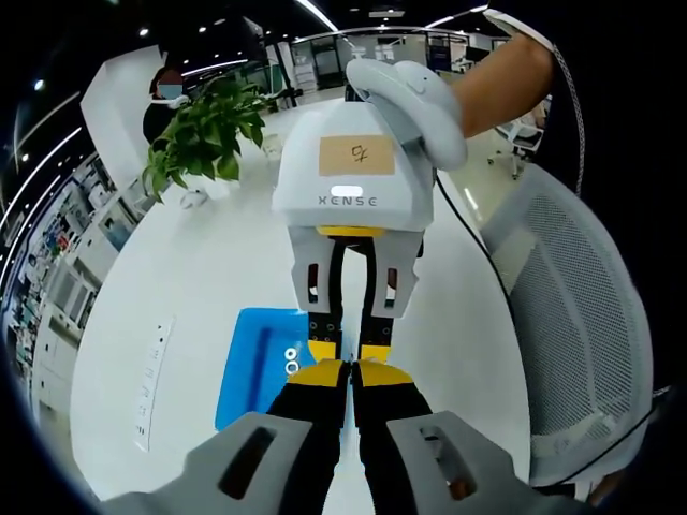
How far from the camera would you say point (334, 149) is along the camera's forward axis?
7.0 centimetres

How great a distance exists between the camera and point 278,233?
43.4 cm

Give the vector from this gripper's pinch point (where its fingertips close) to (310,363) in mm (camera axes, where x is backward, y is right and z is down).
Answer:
(-145, -50, 72)

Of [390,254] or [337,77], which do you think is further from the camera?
[337,77]

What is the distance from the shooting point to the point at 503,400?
184 millimetres

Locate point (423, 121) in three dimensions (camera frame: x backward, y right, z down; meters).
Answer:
(-0.067, 0.027, -0.049)

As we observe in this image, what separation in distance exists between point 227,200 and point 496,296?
2.222 feet

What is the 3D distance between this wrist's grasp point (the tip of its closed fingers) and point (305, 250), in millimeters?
77

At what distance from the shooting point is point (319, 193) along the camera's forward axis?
71mm

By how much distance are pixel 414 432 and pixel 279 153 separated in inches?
31.39

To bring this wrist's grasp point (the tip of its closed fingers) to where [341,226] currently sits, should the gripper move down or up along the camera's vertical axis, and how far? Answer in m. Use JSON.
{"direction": "up", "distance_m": 0.070}

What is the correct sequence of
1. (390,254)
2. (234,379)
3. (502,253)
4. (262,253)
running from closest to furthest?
(390,254) < (234,379) < (502,253) < (262,253)

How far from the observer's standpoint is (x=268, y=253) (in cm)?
40.2

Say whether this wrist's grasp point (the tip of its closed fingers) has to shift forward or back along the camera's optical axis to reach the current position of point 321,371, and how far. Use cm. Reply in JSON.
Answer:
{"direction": "back", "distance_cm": 1.9}

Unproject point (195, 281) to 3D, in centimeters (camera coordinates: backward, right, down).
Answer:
(-38.7, -30.9, 4.7)

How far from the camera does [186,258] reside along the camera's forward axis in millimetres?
441

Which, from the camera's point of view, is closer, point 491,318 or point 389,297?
point 389,297

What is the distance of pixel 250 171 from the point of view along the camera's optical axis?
0.673m

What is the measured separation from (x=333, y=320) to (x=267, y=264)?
26.8 centimetres

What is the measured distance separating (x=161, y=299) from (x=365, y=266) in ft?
1.459

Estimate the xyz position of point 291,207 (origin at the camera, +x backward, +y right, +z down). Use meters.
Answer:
(-0.075, -0.019, -0.018)

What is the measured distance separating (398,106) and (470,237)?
1.125 ft

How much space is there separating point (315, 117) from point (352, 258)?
0.966 ft

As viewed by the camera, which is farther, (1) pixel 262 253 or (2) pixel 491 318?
(1) pixel 262 253

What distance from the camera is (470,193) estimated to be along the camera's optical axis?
1.570 metres

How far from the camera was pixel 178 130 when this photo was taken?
1.224ft

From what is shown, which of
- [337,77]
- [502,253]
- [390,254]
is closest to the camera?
[390,254]
